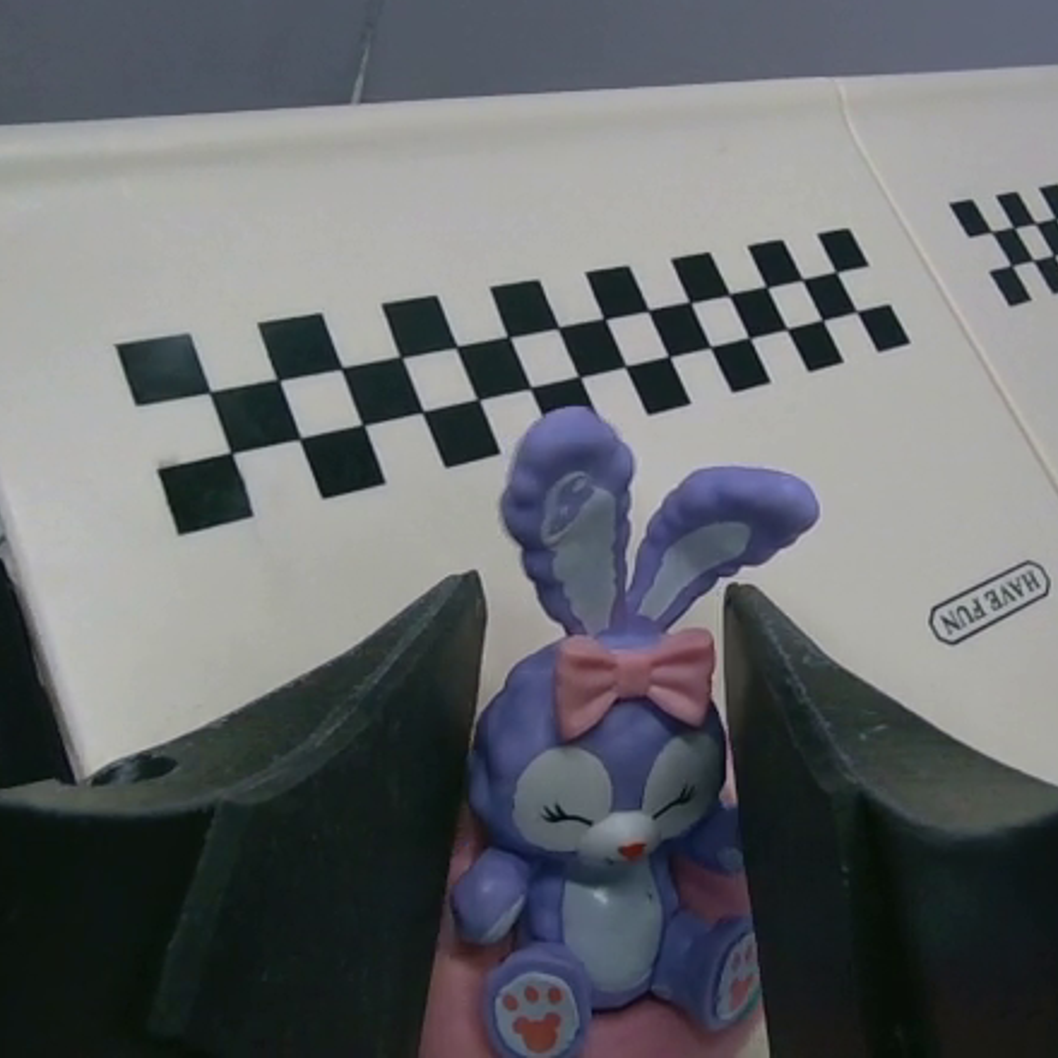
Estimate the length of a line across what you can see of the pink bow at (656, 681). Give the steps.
Real size: about 2.0 cm
Endpoints: (557, 689), (711, 678)
Size in pixels = sqrt((711 - 557)^2 + (689 - 678)^2) = 154 px
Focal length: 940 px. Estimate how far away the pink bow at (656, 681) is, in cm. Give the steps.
Distance from the camera = focal length * real size / size in pixels = 940 * 2.0 / 154 = 12.2 cm
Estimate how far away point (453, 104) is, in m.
0.21
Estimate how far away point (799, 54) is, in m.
0.56
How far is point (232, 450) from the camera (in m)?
0.16
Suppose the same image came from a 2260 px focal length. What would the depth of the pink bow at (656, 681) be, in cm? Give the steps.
Distance from the camera = focal length * real size / size in pixels = 2260 * 2.0 / 154 = 29.4 cm
